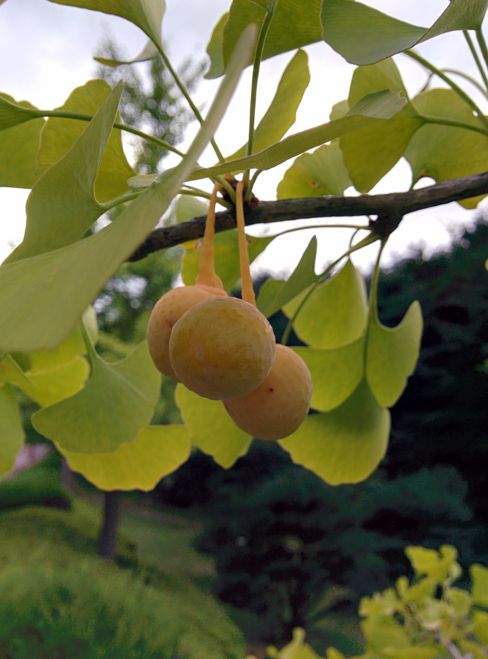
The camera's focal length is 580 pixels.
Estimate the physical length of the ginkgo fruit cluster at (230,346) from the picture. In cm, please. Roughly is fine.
6
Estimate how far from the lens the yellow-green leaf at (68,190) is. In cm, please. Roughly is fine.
14
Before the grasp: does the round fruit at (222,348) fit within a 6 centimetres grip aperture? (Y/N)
Y
